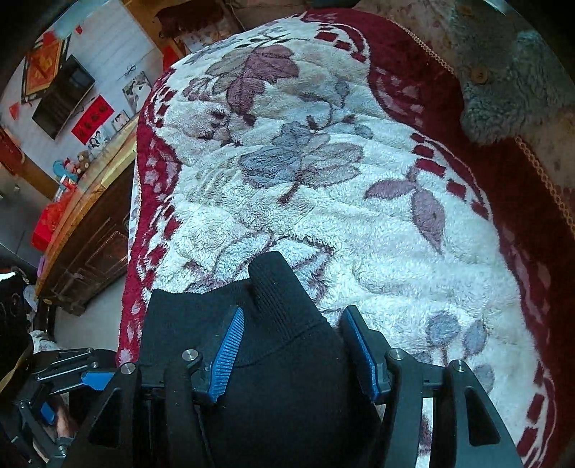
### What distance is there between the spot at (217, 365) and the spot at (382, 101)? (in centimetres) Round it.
31

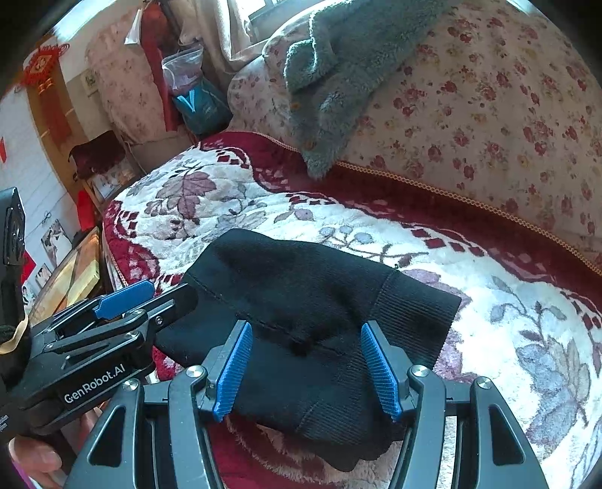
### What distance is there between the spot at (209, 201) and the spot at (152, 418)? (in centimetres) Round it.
49

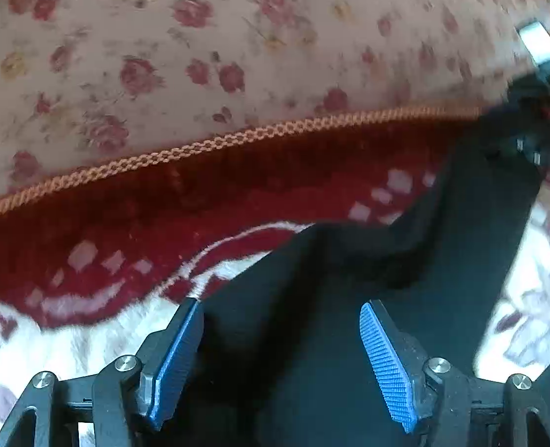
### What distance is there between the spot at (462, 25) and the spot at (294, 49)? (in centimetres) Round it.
21

